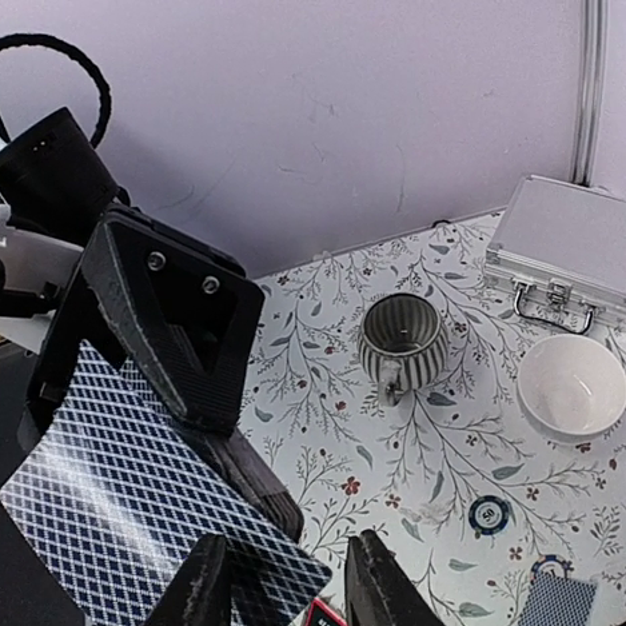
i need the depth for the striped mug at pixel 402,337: That's 498 millimeters.
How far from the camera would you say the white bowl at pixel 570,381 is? Roughly 411 millimeters.
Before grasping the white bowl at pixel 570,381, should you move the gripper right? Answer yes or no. yes
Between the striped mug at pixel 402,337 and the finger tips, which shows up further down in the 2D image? In the 2D image, the finger tips appear further down.
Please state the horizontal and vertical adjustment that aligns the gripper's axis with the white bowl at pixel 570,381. To center the white bowl at pixel 570,381 on the tool axis, the gripper moves 305 millimeters to the right and 148 millimeters down.
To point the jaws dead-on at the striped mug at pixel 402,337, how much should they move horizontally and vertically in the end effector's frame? Go 136 millimeters to the right and 144 millimeters down.
